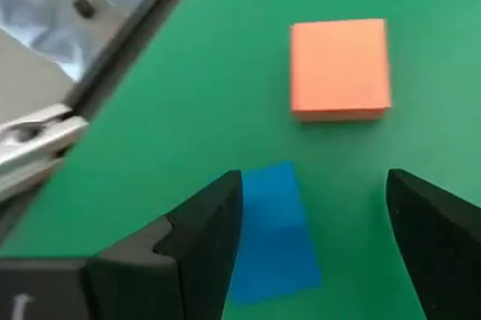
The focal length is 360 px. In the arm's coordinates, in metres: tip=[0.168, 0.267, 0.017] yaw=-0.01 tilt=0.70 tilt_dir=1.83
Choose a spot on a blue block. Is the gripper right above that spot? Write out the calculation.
Blue block: at (276, 234)
Where the gripper would land: (318, 191)
Error right in the image ≈ -0.013 m
Error up in the image ≈ -0.014 m
Image right, in the arm's axes = (cos(yaw), sin(yaw)) = (cos(-0.01), sin(-0.01)) = (1.000, -0.010)
Image up, in the arm's axes = (-sin(yaw), cos(yaw)) = (0.010, 1.000)
Move = error right · image right + error up · image up = -0.013 · (1.000, -0.010) + (-0.014) · (0.010, 1.000) = (-0.013, -0.014) m
Goal = tip + move = (0.168, 0.267) + (-0.013, -0.014) = (0.155, 0.253) m
Length of the move = √((-0.013)² + (-0.014)²) = 0.019 m
Lined up (within 0.02 m)? 0.019 < 0.02, so yes
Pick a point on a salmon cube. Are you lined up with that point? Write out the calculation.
Salmon cube: at (340, 68)
Where the gripper would land: (318, 191)
Error right in the image ≈ 0.010 m
Error up in the image ≈ 0.038 m
Image right, in the arm's axes = (cos(yaw), sin(yaw)) = (cos(-0.01), sin(-0.01)) = (1.000, -0.010)
Image up, in the arm's axes = (-sin(yaw), cos(yaw)) = (0.010, 1.000)
Move = error right · image right + error up · image up = 0.010 · (1.000, -0.010) + 0.038 · (0.010, 1.000) = (0.010, 0.038) m
Goal = tip + move = (0.168, 0.267) + (0.010, 0.038) = (0.178, 0.305) m
Length of the move = √(0.010² + 0.038²) = 0.039 m
Lined up (within 0.02 m)? 0.039 ≥ 0.02, so no
